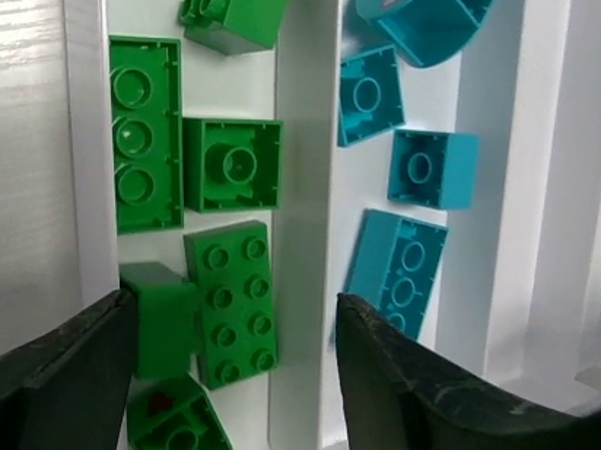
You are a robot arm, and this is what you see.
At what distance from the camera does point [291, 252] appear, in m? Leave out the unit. 0.225
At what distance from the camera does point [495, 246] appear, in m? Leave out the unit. 0.271
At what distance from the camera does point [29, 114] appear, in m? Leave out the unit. 0.178
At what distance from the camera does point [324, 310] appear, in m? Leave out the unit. 0.212
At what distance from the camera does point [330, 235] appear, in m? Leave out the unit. 0.206
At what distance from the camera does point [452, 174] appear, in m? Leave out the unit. 0.242
